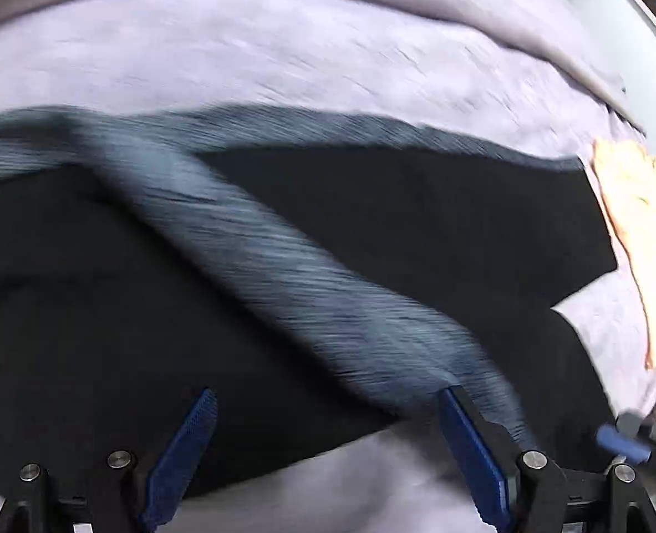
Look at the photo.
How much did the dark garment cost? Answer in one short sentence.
I can't tell its price from the photo.

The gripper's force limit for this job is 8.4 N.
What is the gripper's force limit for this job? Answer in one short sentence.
The gripper's force limit is 8.4 N.

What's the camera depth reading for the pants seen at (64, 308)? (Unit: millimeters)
Around 118 mm.

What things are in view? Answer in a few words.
Black and grey-blue garment, pale cover, orange cloth, gripper jaws.

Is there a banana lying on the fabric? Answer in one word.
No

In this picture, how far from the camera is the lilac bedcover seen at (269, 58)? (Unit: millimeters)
That's 199 mm.

